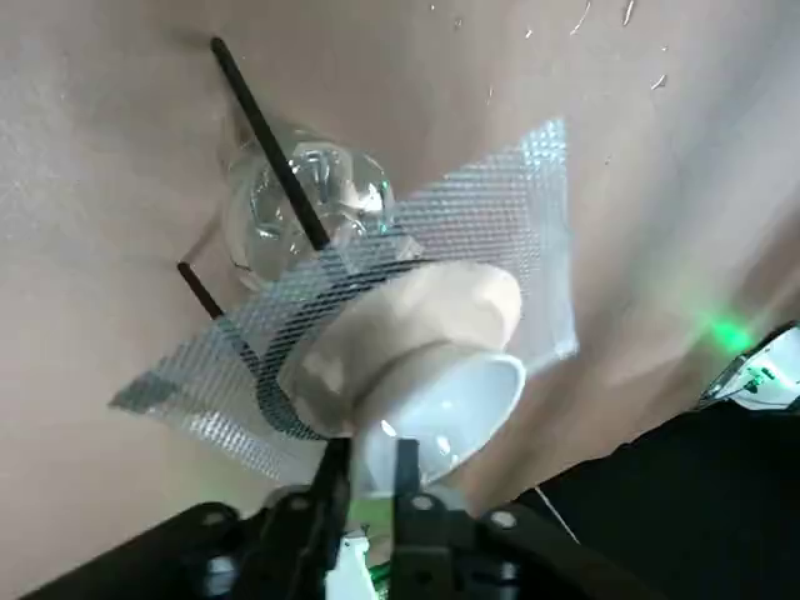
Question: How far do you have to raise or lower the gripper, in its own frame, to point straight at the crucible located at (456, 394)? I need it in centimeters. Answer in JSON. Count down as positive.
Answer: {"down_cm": -2.5}

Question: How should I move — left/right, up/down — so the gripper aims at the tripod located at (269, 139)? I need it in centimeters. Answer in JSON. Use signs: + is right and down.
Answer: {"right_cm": -3.6, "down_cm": -10.5}

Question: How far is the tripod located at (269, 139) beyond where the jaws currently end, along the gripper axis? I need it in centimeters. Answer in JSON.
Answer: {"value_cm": 1.8}

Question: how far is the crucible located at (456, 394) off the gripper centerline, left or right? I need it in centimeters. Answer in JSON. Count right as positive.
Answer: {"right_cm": 2.5}

